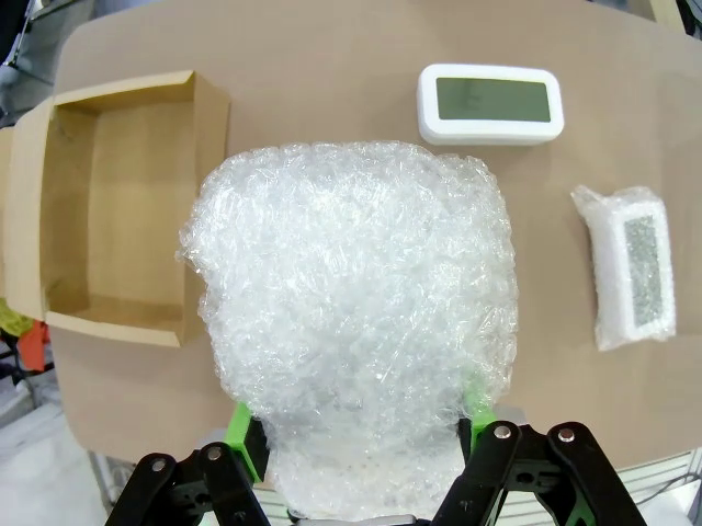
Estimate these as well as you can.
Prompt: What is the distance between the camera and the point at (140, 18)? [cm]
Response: 38.2 cm from the camera.

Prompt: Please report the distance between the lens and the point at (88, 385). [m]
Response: I'd estimate 0.430 m.

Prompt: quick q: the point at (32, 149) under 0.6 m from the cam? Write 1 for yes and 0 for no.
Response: 1

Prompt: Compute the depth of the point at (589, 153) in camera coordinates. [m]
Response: Looks like 0.367 m.

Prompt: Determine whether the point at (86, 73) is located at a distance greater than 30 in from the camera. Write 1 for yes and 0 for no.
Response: 0

